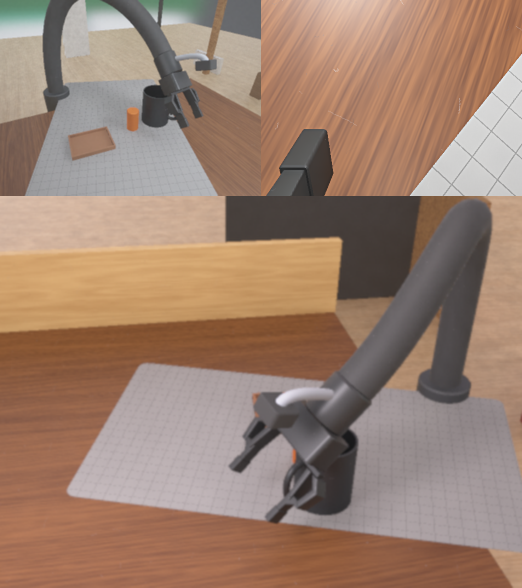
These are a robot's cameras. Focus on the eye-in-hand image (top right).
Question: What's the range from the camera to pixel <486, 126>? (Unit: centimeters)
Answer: Roughly 18.6 centimeters.

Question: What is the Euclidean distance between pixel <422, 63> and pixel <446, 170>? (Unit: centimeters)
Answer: Roughly 6.1 centimeters.

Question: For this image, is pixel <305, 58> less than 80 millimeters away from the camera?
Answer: No.

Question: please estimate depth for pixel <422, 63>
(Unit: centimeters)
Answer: Roughly 19.1 centimeters.

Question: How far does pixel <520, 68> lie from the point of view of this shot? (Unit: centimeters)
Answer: Roughly 19.5 centimeters.

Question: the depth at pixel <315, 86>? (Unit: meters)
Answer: Roughly 0.184 meters.

